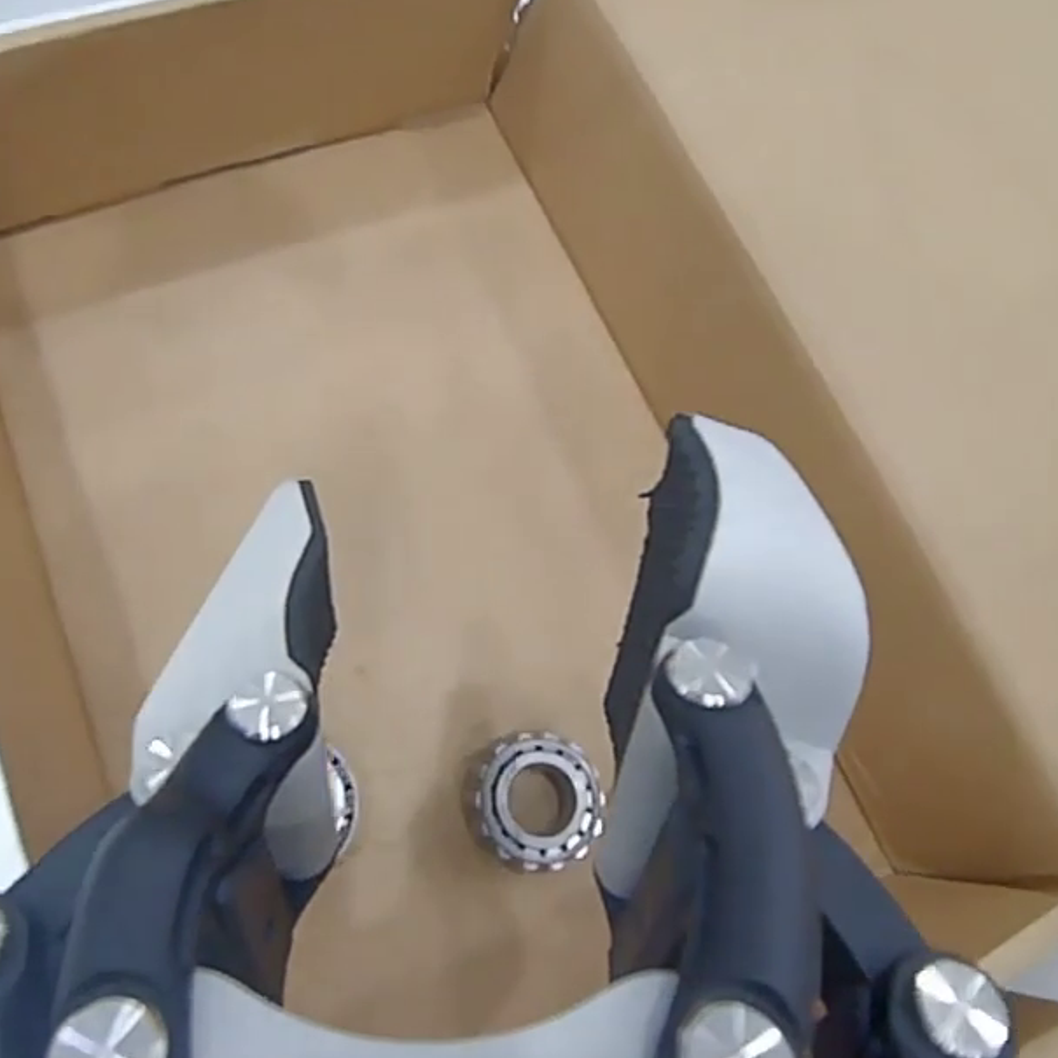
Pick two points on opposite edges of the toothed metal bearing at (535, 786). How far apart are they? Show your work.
Actual span: about 3.6 cm
Endpoints: (535, 733), (535, 871)
Span in the image = 871 - 733 = 138 px
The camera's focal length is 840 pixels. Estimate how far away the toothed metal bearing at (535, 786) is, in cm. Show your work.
Depth = focal length * actual span / span in the image = 840 * 3.6 / 138 = 21.9 cm
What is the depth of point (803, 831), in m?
0.07
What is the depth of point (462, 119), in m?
0.31
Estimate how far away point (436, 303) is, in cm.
28.7
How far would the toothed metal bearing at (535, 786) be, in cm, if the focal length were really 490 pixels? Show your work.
Depth = focal length * actual span / span in the image = 490 * 3.6 / 138 = 12.8 cm
